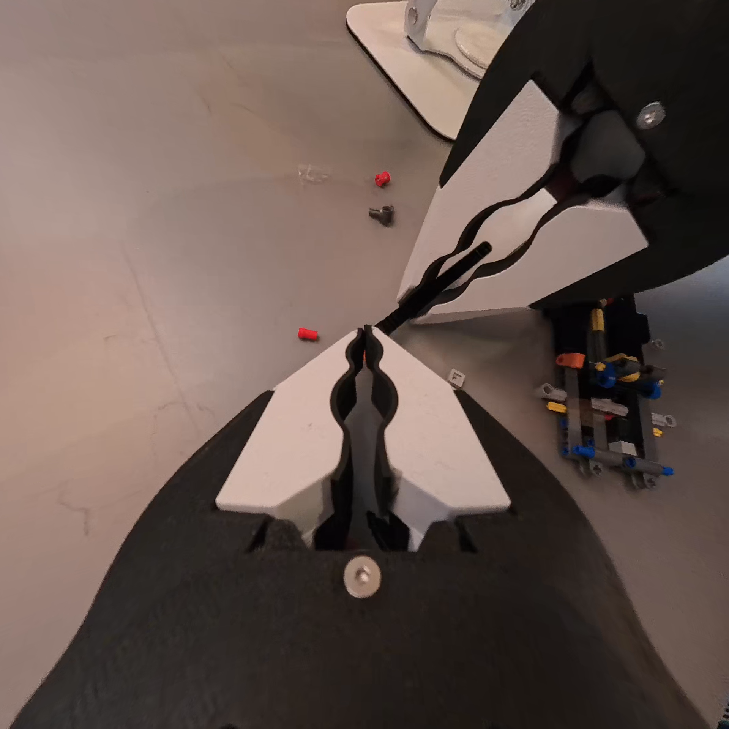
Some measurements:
The small red cylindrical peg seen at x=307, y=334 sits 15.9 centimetres from the camera.
Between the white rounded board seen at x=398, y=67 and the red bush seen at x=382, y=179, the one that comes first in depth is the red bush.
Along the camera's viewing axis, the dark grey connector seen at x=382, y=214 is 19.4 centimetres out.
The point at x=644, y=52 lies at roughly 7.7 centimetres from the camera.
The smooth grey tabletop seen at x=138, y=276 is at a depth of 15.5 centimetres.
The actual distance between the smooth grey tabletop seen at x=138, y=276 and the small red cylindrical peg seen at x=307, y=334 is close to 9.0 centimetres.
Of the point at x=345, y=57 and the point at x=403, y=505, the shallower in depth is the point at x=403, y=505.
